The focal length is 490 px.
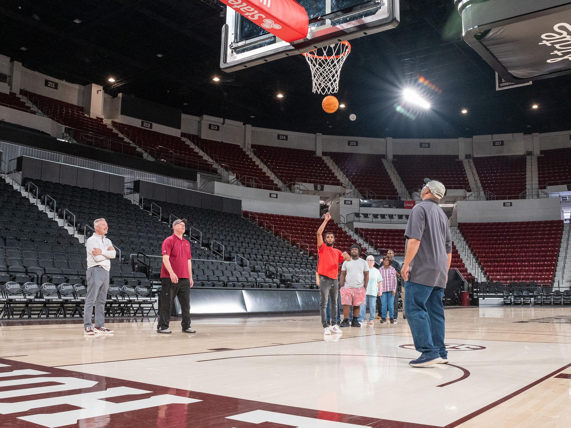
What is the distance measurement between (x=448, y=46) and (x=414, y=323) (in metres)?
17.7

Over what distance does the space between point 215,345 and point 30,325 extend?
3931mm

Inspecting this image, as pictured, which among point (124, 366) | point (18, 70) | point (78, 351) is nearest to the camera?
point (124, 366)

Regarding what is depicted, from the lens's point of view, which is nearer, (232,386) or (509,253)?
(232,386)

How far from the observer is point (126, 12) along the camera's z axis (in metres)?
17.3

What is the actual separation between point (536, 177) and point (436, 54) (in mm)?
13936

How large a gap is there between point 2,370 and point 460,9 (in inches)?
172

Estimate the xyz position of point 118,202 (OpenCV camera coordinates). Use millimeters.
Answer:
(-6303, -447, 18546)

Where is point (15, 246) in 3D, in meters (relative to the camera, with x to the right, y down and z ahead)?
(-6.19, 0.76, 11.28)

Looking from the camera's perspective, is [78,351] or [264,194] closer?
[78,351]

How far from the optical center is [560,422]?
7.19ft

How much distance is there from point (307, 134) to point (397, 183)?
6.61 meters

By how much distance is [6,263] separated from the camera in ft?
34.3

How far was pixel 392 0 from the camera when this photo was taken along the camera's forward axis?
5577 millimetres

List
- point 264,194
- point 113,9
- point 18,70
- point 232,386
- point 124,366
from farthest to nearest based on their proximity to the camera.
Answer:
point 264,194
point 18,70
point 113,9
point 124,366
point 232,386

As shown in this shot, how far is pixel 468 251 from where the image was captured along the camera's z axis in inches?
1038

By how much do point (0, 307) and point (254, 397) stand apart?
947cm

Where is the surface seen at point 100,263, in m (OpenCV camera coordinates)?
(-2.51, 0.67, 6.66)

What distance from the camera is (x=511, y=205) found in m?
28.3

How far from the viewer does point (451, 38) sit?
18.3m

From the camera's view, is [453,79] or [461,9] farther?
[453,79]

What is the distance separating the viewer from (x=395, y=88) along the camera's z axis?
23.8 m

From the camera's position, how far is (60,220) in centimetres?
1491
